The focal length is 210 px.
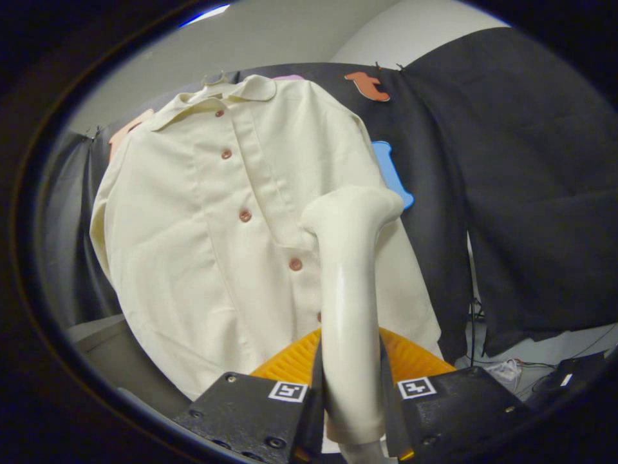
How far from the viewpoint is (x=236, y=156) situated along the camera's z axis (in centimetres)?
24.5

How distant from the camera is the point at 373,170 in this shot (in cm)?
26.1

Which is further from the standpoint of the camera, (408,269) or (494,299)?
(494,299)

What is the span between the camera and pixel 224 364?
181mm

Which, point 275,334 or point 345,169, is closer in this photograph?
point 275,334

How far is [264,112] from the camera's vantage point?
27.4 centimetres

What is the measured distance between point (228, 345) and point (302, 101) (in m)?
0.409

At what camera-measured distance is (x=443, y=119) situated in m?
0.672

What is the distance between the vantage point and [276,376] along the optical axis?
0.080 m

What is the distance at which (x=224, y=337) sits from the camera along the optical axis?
0.625ft

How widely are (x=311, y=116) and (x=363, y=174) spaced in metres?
0.139

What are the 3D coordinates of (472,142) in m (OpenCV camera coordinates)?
(0.644, -0.446, 0.600)

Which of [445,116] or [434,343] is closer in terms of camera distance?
[434,343]

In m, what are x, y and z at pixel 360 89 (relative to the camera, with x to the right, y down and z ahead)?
(0.186, -0.747, 0.731)

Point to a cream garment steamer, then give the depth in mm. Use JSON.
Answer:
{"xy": [348, 290], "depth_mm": 117}

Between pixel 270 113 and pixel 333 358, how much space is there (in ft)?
1.135

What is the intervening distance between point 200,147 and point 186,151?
23mm

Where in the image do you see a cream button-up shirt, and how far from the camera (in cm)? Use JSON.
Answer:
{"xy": [194, 219], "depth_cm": 21.8}

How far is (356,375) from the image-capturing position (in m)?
0.083
